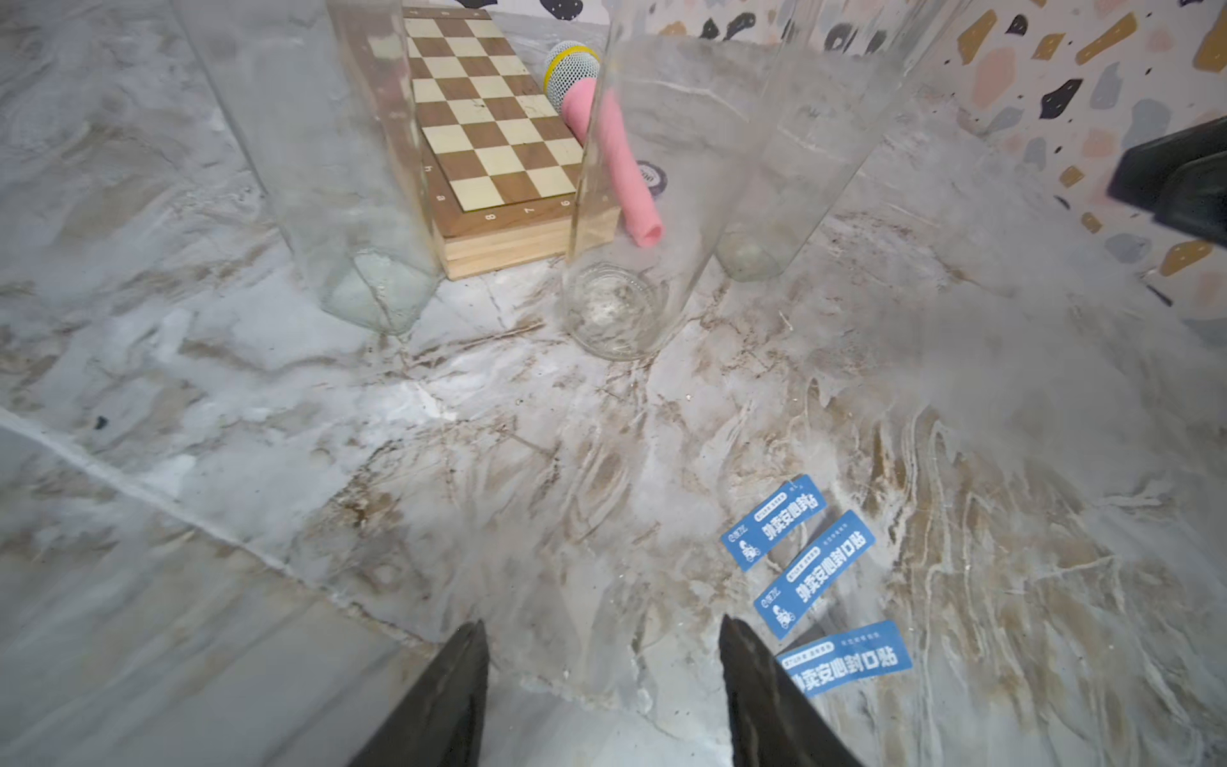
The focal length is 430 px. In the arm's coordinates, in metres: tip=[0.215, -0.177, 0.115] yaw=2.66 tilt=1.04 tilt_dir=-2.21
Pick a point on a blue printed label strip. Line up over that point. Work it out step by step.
Blue printed label strip: at (863, 653)
Where the gripper would land: (544, 660)
Gap right in the image ≈ 0.147 m
Gap up in the image ≈ 0.002 m
Image right, in the arm's axes = (cos(yaw), sin(yaw)) = (cos(2.66), sin(2.66)) = (-0.886, 0.463)
Image up, in the arm's axes = (-sin(yaw), cos(yaw)) = (-0.463, -0.886)
Move = gap right · image right + gap up · image up = 0.147 · (-0.886, 0.463) + 0.002 · (-0.463, -0.886) = (-0.131, 0.066) m
New position = tip + move = (0.215, -0.177) + (-0.131, 0.066) = (0.084, -0.111) m
Length of the move = √((-0.131)² + 0.066²) = 0.147 m
Lined up to begin with (within 0.02 m)? 0.147 ≥ 0.02, so no
